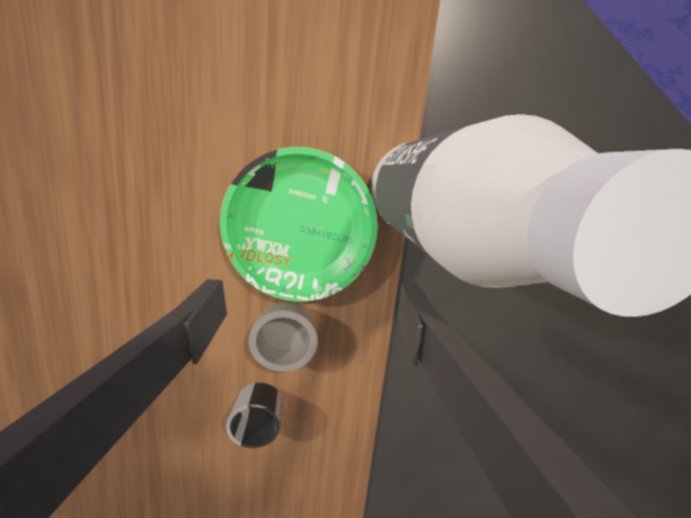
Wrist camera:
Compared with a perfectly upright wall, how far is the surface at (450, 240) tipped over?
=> 25°
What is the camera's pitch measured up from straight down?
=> 17°
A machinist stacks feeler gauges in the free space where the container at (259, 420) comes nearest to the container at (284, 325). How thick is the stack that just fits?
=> 25 mm
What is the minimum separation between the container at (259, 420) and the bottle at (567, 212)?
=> 139 mm
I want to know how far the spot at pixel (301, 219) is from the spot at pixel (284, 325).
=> 71 mm
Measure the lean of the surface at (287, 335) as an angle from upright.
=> 90°
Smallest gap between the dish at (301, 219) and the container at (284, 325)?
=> 5 mm
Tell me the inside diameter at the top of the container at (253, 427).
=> 30 mm
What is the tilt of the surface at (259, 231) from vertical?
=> 90°
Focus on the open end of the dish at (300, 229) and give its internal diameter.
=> 83 mm
